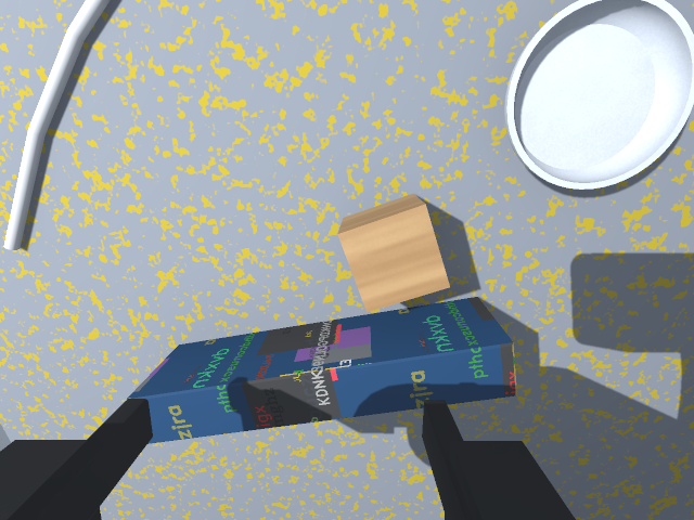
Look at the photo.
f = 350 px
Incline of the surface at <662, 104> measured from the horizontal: 53 degrees
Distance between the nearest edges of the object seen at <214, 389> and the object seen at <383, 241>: 1.6 centimeters
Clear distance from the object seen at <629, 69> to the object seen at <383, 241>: 4.0 centimeters
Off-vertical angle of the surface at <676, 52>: 18 degrees
